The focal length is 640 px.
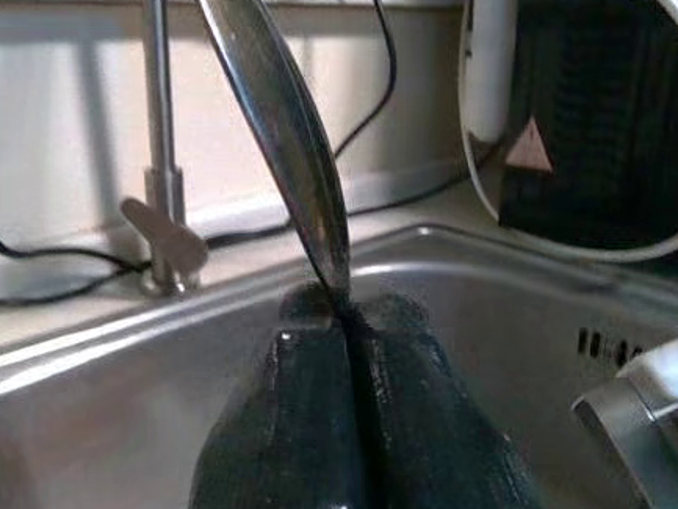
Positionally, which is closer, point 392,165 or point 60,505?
point 60,505

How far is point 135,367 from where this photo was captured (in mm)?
412

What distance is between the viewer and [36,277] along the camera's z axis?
0.444 metres

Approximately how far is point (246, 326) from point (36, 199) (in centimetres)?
18.0

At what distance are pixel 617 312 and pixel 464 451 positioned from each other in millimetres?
452

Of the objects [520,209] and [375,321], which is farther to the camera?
[520,209]

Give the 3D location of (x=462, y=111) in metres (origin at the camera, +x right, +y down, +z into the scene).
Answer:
(0.121, -0.141, 0.637)

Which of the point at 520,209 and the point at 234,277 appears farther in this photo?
the point at 520,209

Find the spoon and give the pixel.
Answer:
(257,80)

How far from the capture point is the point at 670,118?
0.489 meters

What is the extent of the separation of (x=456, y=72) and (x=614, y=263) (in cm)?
29.1

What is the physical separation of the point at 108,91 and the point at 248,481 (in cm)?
45.6

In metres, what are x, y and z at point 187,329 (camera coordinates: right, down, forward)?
(-0.107, 0.053, 0.437)

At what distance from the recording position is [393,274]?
544 millimetres

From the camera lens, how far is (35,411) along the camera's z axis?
0.363 meters

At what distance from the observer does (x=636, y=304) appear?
18.73 inches

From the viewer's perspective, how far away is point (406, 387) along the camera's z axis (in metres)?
0.070

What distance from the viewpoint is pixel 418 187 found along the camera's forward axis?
0.710 m
